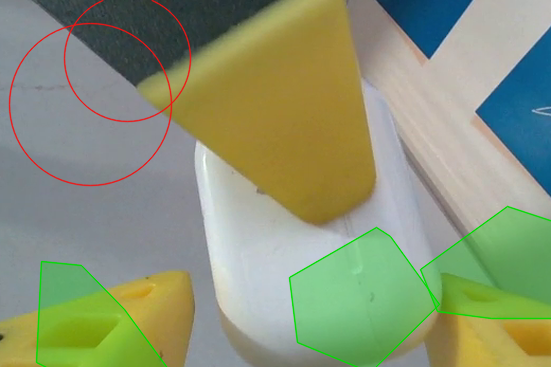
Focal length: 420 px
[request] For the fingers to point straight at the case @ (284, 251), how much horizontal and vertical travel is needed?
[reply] Left: 0.005 meters / up: 0.019 meters
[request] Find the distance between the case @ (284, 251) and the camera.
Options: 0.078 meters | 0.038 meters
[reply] 0.078 meters
